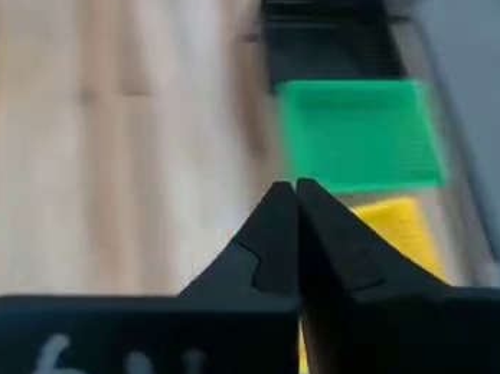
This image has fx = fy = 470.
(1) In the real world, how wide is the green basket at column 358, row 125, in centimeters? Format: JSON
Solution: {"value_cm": 15.9}
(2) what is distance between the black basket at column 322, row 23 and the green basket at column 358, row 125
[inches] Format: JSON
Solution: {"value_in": 5.1}
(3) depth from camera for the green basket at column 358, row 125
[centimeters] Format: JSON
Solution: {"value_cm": 52.2}
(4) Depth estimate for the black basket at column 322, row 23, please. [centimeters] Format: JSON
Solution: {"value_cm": 55.4}
